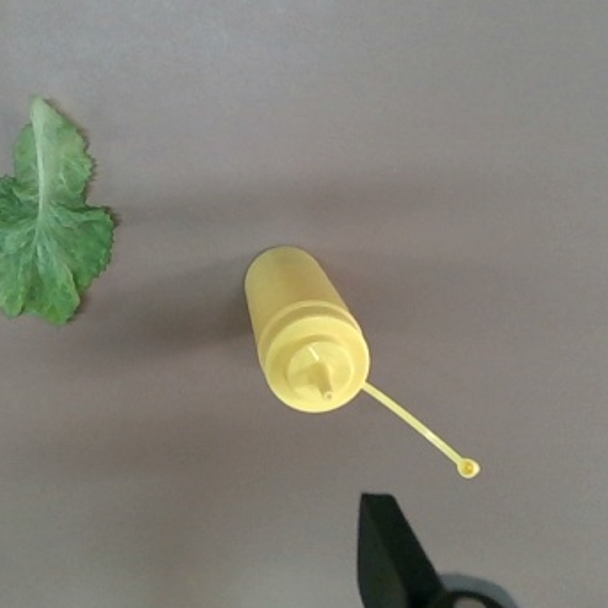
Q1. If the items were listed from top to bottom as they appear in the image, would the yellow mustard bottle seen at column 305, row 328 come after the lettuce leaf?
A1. yes

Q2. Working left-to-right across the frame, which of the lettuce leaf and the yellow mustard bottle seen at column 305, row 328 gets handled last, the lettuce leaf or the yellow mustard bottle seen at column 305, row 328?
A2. the yellow mustard bottle

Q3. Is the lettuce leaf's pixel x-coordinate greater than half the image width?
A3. no

